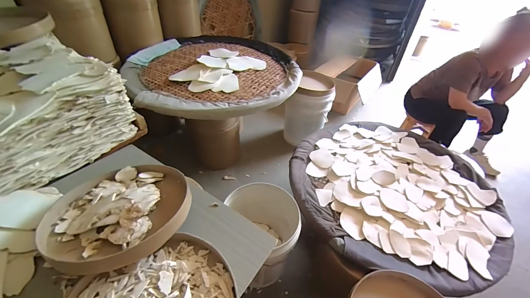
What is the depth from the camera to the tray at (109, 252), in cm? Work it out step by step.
Edges: (38, 251), (189, 188)
Physical size across the view ≈ 38.7 cm
Apparent size = √((189 − 38)² + (251 − 188)²) = 164 px
Focal length ≈ 230 px
Distance from the camera = focal length × physical size / apparent size = 230 × 38.7 / 164 = 54.3 cm
